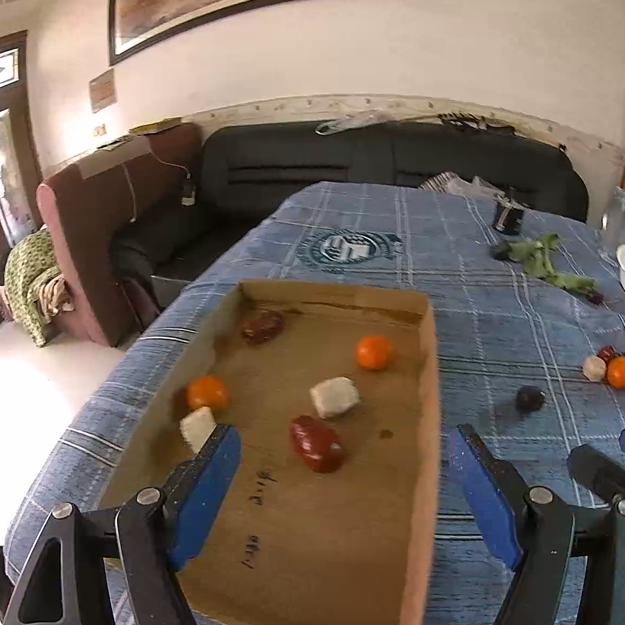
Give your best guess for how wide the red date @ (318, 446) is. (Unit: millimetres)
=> 29mm
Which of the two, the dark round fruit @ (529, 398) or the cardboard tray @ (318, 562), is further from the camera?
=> The dark round fruit
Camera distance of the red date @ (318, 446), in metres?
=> 0.208m
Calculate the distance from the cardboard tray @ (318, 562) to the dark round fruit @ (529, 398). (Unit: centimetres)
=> 21.2cm
